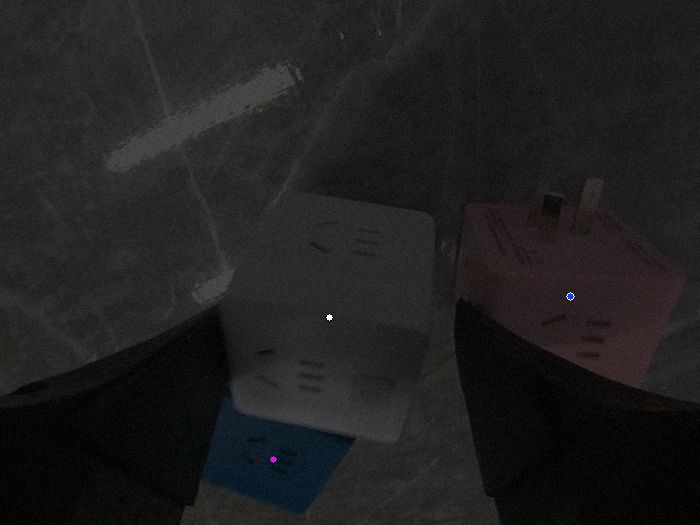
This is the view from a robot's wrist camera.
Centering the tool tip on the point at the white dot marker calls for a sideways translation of 0.2 cm to the left.
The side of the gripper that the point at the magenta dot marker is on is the left.
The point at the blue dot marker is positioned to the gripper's right.
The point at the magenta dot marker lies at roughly 18.0 cm from the camera.
